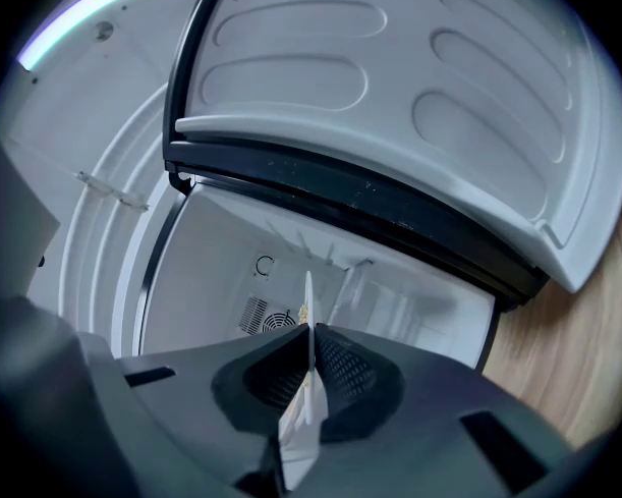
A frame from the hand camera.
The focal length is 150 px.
The estimated depth of pixel x=201, y=260 from the camera is 21.7 cm.
The estimated depth of pixel x=285, y=231 from the camera is 19.3 cm.
The estimated depth of pixel x=188, y=281 from the camera is 20.4 cm.
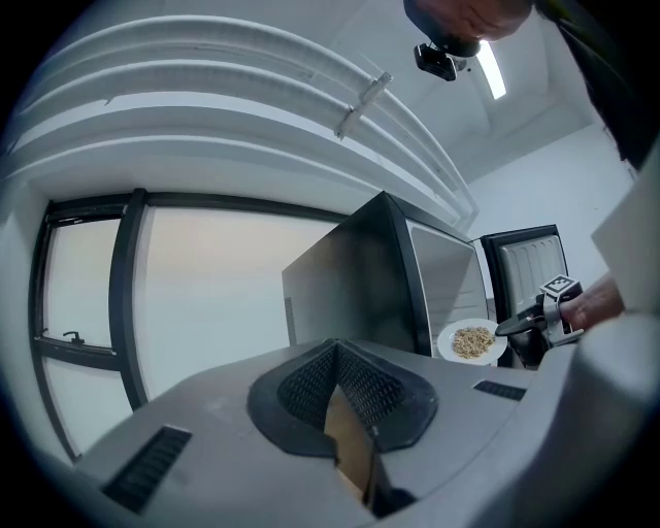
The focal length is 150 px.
The estimated depth of pixel x=209, y=330 from the camera is 61.5 cm.
The estimated depth of the fridge near x=360, y=277 from the camera is 14.8 cm.
The estimated depth of pixel x=256, y=329 from the camera is 73.7 cm.
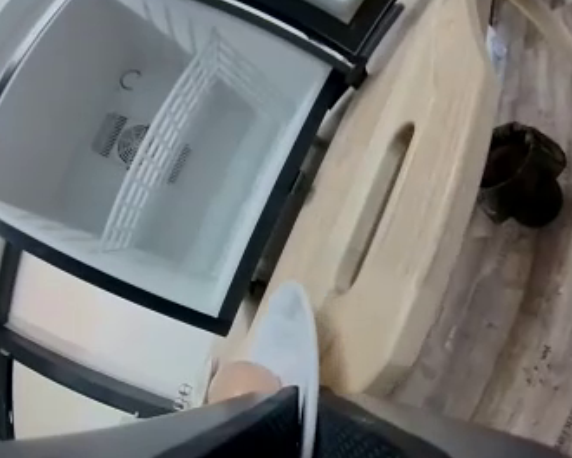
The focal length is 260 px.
The estimated depth of pixel x=526, y=323 from the camera is 52.9 cm.
The estimated depth of pixel x=226, y=51 from the camera is 38.6 cm.
The estimated depth of pixel x=448, y=372 from the camera is 68.6 cm.
